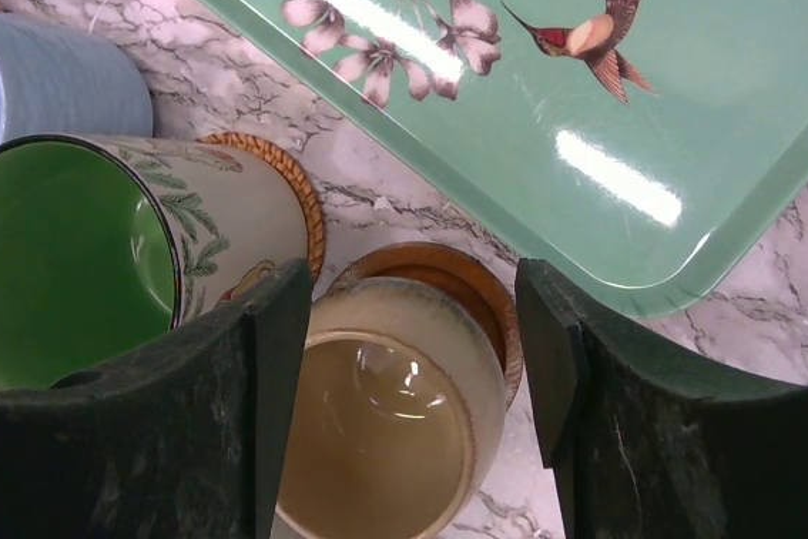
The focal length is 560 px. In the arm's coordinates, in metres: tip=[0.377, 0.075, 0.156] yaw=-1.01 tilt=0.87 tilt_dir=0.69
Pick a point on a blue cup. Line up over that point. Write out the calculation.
Blue cup: pixel (52, 79)
Spot straight below the gripper: (464, 230)
Error right in the image: about -0.172 m
Error up in the image: about 0.070 m
Image right, in the arm's axes = (cos(yaw), sin(yaw)) = (cos(-1.01), sin(-1.01)) = (0.532, -0.847)
Image up, in the arm's axes = (-sin(yaw), cos(yaw)) = (0.847, 0.532)
Move = error right * image right + error up * image up = -0.172 * (0.532, -0.847) + 0.070 * (0.847, 0.532) = (-0.032, 0.183) m
Goal = tip + move = (0.377, 0.075) + (-0.032, 0.183) = (0.345, 0.258) m
Length of the move = sqrt((-0.032)^2 + 0.183^2) = 0.186 m
Lined up before the move (within 0.02 m)? 0.186 >= 0.02, so no
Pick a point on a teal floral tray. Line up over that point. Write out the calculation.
Teal floral tray: pixel (617, 50)
Spot straight below the gripper: (464, 230)
Error right in the image: about 0.074 m
Error up in the image: about 0.087 m
Image right, in the arm's axes = (cos(yaw), sin(yaw)) = (cos(-1.01), sin(-1.01)) = (0.532, -0.847)
Image up, in the arm's axes = (-sin(yaw), cos(yaw)) = (0.847, 0.532)
Move = error right * image right + error up * image up = 0.074 * (0.532, -0.847) + 0.087 * (0.847, 0.532) = (0.113, -0.016) m
Goal = tip + move = (0.377, 0.075) + (0.113, -0.016) = (0.490, 0.059) m
Length of the move = sqrt(0.113^2 + (-0.016)^2) = 0.114 m
Lined up before the move (within 0.02 m)? 0.114 >= 0.02, so no
